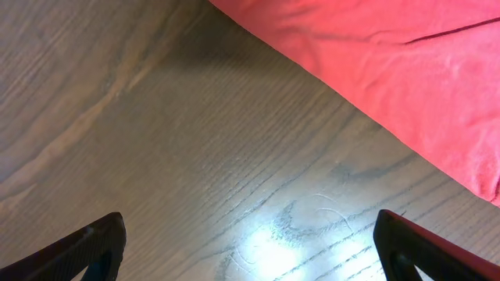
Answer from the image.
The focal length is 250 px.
Relative to the jaws, the side-to-side position of the fabric located at (x=403, y=54) is 5.1 inches right.
In end-effector coordinates, the vertical delta from the gripper's pointing axis to the fabric located at (x=403, y=54) is 1.9 inches up.
Along the tool axis, the fabric located at (x=403, y=54) sits beyond the tool tip by 5.9 inches.
